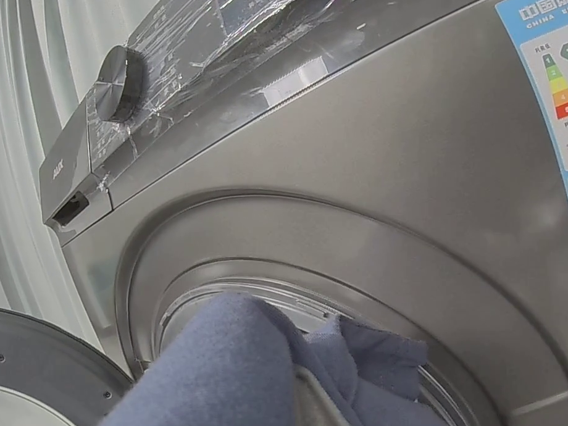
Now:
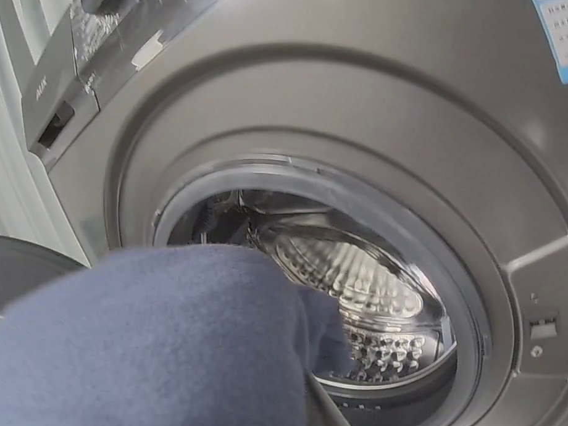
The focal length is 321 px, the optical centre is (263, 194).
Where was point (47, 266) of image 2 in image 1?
[55, 346]
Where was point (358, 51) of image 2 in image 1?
[369, 207]
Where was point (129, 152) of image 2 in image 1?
[140, 252]
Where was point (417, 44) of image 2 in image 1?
[430, 208]
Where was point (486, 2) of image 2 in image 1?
[509, 169]
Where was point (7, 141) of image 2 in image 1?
[28, 195]
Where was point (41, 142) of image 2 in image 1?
[57, 219]
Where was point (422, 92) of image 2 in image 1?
[433, 254]
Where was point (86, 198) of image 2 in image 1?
[97, 282]
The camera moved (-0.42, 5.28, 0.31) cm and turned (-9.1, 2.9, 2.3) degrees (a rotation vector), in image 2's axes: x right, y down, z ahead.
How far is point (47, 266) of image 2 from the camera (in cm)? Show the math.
Match in image 1: (55, 346)
Lens distortion: too large to triangulate
Estimated depth ≈ 31.0 cm
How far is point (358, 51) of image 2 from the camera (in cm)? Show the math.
Match in image 1: (369, 207)
Lens distortion: too large to triangulate
Estimated depth ≈ 15.2 cm
